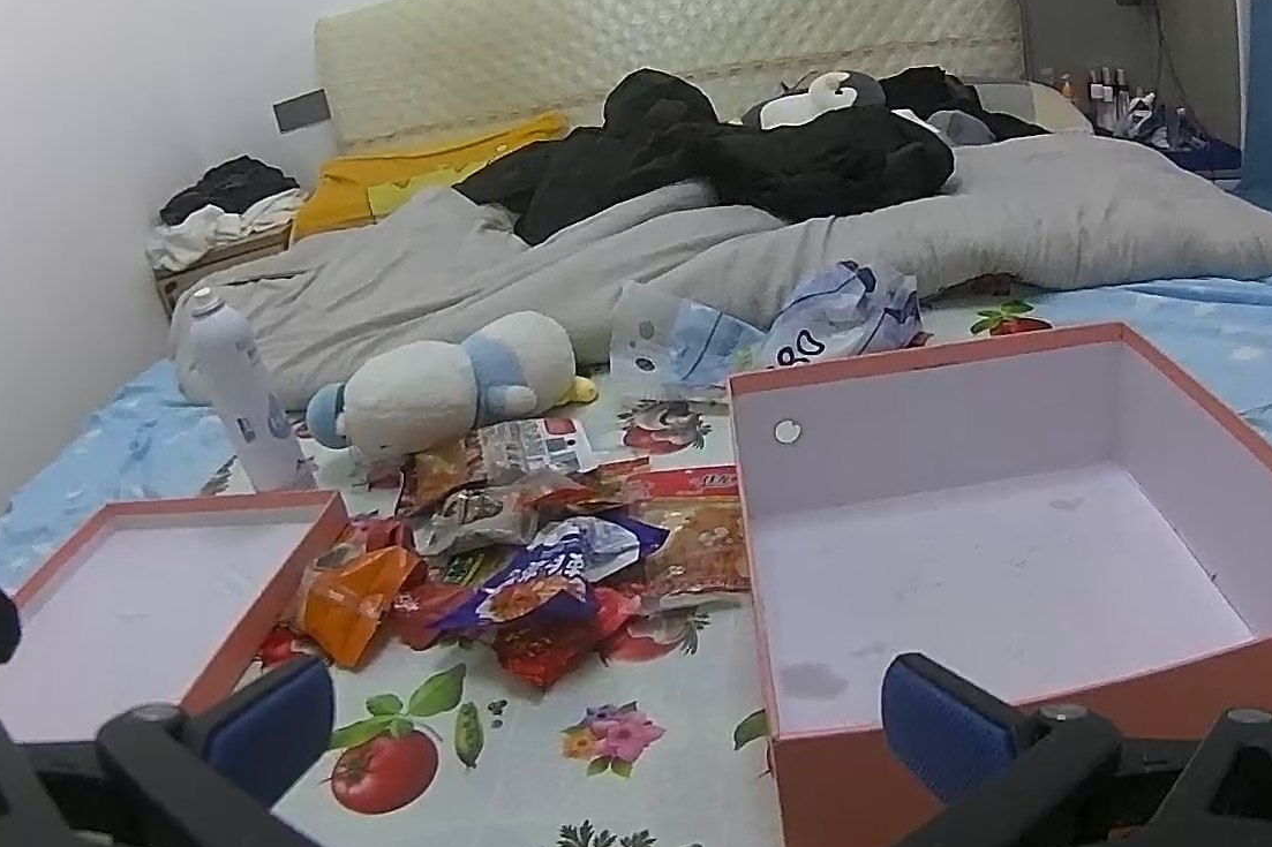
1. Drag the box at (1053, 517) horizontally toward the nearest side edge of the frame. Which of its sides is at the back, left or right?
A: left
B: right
A
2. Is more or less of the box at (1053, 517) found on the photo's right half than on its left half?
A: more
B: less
A
